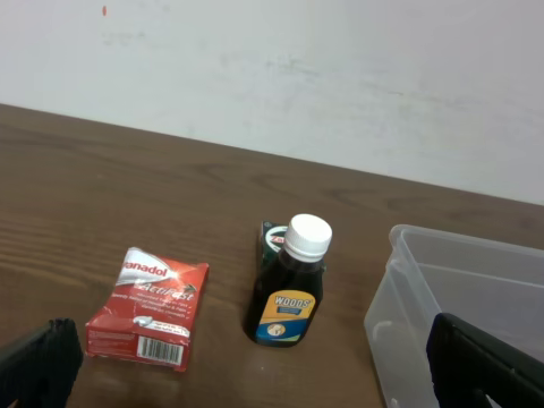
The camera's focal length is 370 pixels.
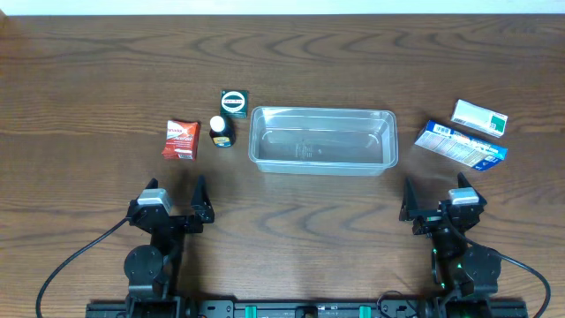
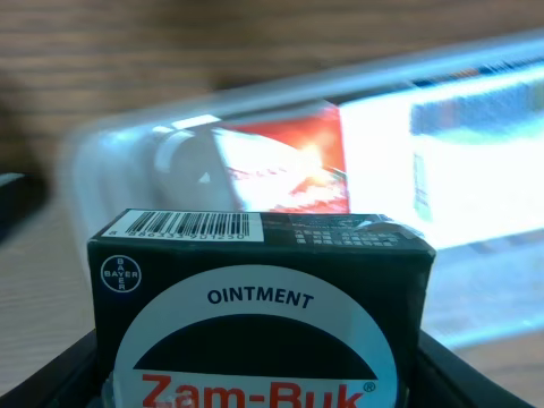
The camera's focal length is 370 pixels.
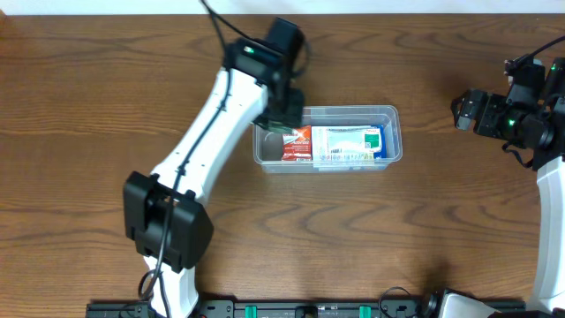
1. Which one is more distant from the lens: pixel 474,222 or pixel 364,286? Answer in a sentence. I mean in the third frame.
Given pixel 474,222 and pixel 364,286, the farther one from the lens is pixel 474,222.
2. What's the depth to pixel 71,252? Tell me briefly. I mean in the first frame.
Pixel 71,252 lies at roughly 32.7 centimetres from the camera.
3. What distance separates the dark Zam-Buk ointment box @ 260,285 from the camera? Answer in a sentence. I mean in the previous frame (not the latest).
The scene depth at the dark Zam-Buk ointment box @ 260,285 is 6.2 centimetres.
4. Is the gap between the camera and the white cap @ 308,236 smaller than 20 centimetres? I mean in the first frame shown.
No
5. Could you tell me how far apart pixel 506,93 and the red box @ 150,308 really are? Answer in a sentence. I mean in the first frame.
The real-world distance between pixel 506,93 and the red box @ 150,308 is approximately 60.0 centimetres.
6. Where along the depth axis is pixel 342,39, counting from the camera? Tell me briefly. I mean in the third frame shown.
In camera coordinates, pixel 342,39 has a depth of 22.9 centimetres.
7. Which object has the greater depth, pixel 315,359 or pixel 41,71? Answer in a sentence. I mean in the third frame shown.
Between pixel 315,359 and pixel 41,71, the one lying at greater depth is pixel 41,71.
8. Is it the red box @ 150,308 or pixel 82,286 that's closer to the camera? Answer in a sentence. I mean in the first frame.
For the red box @ 150,308 versus pixel 82,286, closer to the camera is the red box @ 150,308.
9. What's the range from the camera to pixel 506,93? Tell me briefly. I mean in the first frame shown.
Pixel 506,93 lies at roughly 58.1 centimetres from the camera.
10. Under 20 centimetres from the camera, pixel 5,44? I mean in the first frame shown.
No
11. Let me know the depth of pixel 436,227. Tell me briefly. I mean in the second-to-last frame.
Pixel 436,227 is at a depth of 23.5 centimetres.
